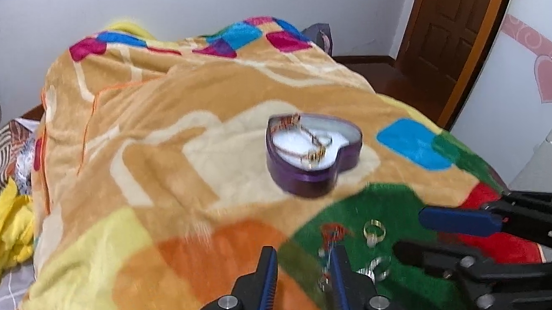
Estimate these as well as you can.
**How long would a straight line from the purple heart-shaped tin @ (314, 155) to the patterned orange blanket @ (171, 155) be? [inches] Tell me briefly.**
roughly 5.8 inches

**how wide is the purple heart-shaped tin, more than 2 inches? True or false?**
true

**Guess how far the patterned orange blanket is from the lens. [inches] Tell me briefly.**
Maybe 9.5 inches.

